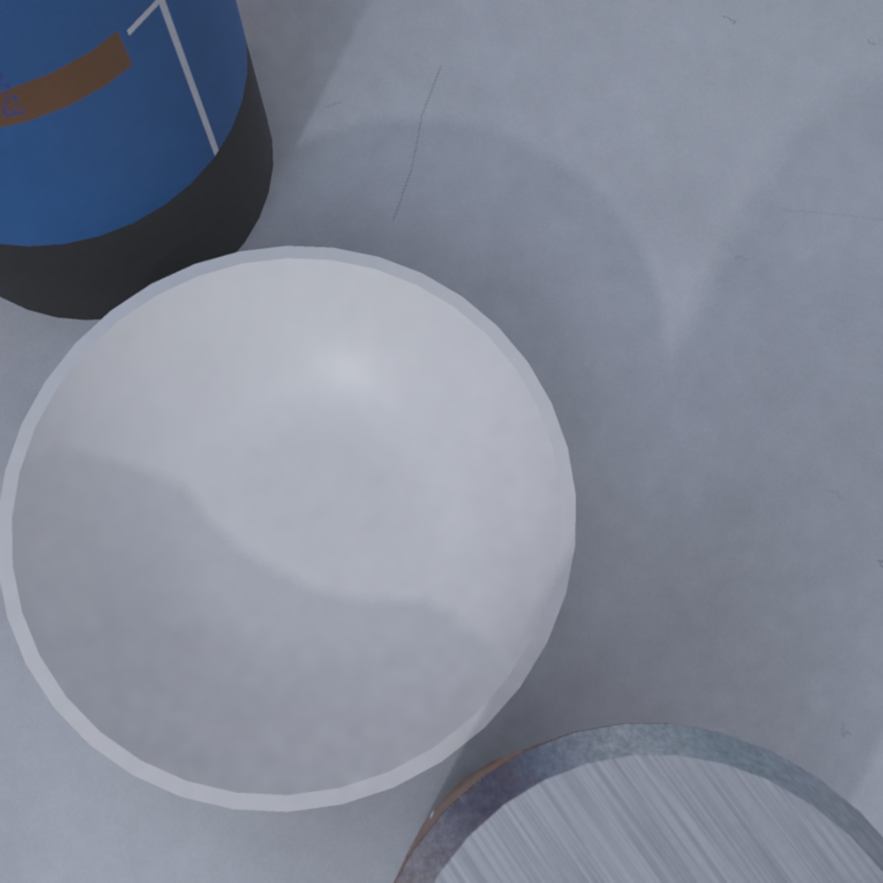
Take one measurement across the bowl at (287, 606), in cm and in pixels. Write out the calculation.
Physical size ~ 11.8 cm
Edge pixels: (287, 246), (287, 811)
Apparent size = 811 - 246 = 565 px
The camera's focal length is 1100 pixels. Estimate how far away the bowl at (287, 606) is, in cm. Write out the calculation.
Depth = focal length * physical size / apparent size = 1100 * 11.8 / 565 = 23.0 cm
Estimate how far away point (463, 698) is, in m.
0.22
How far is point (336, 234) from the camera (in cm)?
28.0
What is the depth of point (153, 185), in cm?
23.0
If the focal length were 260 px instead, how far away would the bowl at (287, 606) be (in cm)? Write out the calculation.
Depth = focal length * physical size / apparent size = 260 * 11.8 / 565 = 5.4 cm
